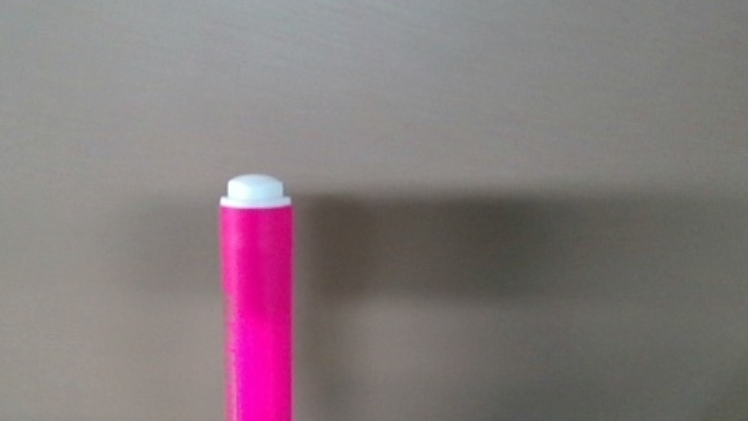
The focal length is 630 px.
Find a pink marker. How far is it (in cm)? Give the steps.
Location: (255, 208)
Edges: (227, 385), (290, 385)
Apparent span = 290 - 227 = 63 px
True span ≈ 1.3 cm
Depth = focal length × true span / apparent span = 630 × 1.3 / 63 = 13.0 cm
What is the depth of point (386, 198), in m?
0.163
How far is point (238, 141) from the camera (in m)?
0.163
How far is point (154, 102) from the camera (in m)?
0.163
